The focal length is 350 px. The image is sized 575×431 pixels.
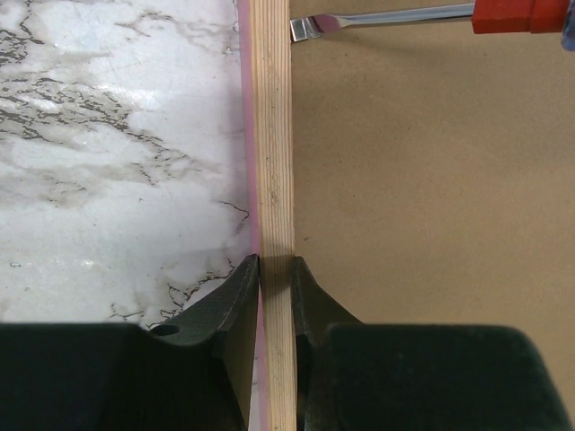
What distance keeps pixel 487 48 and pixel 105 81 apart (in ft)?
0.547

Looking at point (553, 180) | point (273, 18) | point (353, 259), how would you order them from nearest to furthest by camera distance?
point (273, 18) → point (353, 259) → point (553, 180)

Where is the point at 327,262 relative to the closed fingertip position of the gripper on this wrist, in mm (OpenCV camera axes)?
(24, 2, 19)

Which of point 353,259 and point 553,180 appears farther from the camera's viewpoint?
point 553,180

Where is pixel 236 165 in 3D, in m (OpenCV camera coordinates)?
(-0.023, -0.023, 0.152)

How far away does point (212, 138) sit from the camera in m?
0.146

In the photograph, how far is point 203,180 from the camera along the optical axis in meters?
0.149

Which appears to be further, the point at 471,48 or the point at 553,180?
the point at 553,180

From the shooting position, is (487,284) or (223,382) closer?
(223,382)

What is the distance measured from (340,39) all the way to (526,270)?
0.566 feet

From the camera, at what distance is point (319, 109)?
148 millimetres

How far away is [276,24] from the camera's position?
0.124m

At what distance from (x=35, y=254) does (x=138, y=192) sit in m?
0.046

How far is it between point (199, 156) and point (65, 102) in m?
0.051

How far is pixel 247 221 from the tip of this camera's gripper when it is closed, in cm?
2.5

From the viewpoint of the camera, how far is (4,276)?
0.446 feet

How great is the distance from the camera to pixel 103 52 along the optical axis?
127 millimetres

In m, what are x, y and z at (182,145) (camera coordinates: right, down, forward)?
(-0.044, -0.031, 0.143)

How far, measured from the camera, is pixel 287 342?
159mm

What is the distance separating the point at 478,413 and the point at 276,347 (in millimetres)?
137

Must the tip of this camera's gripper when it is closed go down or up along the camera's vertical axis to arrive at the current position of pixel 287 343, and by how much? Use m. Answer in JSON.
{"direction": "down", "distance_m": 0.037}

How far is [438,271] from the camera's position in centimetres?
19.1

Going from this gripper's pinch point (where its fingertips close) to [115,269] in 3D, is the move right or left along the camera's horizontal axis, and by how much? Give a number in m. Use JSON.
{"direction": "left", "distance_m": 0.067}

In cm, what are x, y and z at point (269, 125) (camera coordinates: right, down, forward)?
(-0.8, -3.5, 13.2)

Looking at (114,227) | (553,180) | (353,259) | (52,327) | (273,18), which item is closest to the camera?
(52,327)

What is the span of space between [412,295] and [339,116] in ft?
0.342

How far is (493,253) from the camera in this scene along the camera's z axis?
0.198 meters
